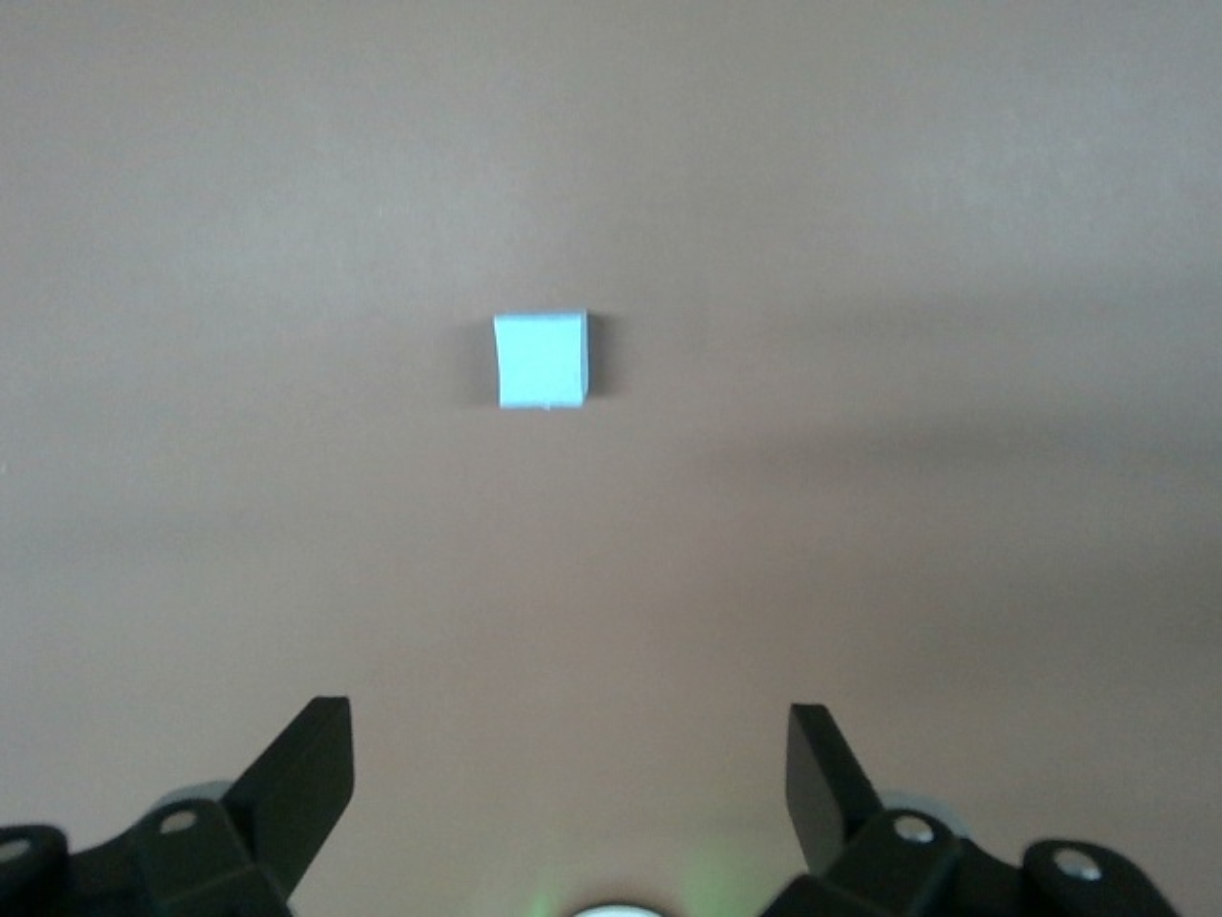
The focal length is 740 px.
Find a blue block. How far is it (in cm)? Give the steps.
Location: (541, 344)
Opposite edges: (541, 314), (541, 407)
Span in pixels = 407 − 314 = 93 px
True span ≈ 6.3 cm
Depth = focal length × true span / span in pixels = 740 × 6.3 / 93 = 50.1 cm
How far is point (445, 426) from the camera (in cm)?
57.3
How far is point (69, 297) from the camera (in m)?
0.556
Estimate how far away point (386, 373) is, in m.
0.563
